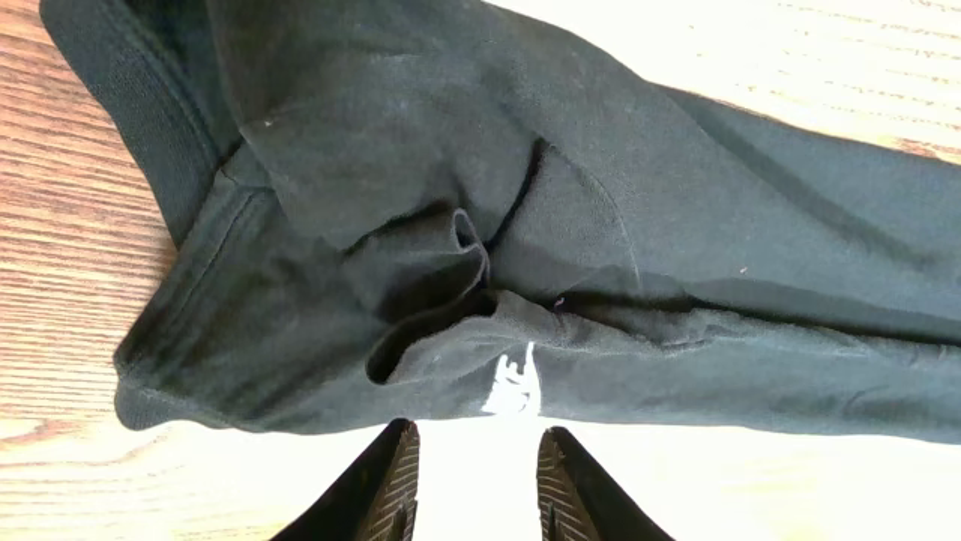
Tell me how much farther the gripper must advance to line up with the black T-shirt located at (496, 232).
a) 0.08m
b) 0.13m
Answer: a)
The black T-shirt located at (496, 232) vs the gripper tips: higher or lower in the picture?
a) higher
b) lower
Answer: a)
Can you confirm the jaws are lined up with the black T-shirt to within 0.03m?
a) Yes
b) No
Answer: a)
